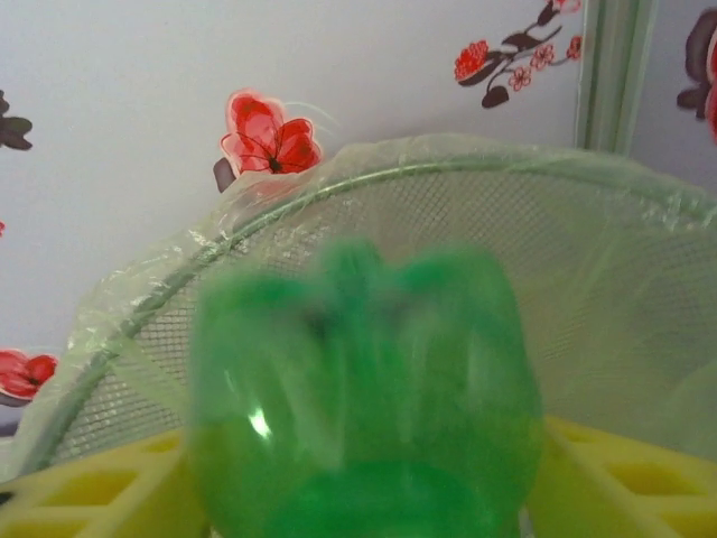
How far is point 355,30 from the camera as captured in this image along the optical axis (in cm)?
29.5

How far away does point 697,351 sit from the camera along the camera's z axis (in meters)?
0.153

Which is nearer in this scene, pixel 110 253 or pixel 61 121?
pixel 61 121

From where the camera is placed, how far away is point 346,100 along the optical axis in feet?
1.072

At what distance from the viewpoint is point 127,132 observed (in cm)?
30.0

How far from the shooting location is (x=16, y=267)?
0.344m

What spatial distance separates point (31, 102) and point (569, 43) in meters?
0.388

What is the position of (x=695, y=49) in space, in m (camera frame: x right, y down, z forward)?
(0.224, -0.147, 0.290)

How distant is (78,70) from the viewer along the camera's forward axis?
267 mm

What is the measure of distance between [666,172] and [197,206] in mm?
387

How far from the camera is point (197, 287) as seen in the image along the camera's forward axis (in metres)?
0.190

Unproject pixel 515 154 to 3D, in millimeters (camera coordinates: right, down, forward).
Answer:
(60, -45, 171)

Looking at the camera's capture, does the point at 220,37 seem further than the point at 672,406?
Yes

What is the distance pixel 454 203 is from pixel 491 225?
0.020m

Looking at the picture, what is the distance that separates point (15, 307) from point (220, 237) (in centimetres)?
29.7

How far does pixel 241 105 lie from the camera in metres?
0.308

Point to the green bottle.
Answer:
[359, 391]

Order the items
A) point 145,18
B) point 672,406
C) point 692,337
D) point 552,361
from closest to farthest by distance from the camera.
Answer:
point 692,337
point 672,406
point 552,361
point 145,18
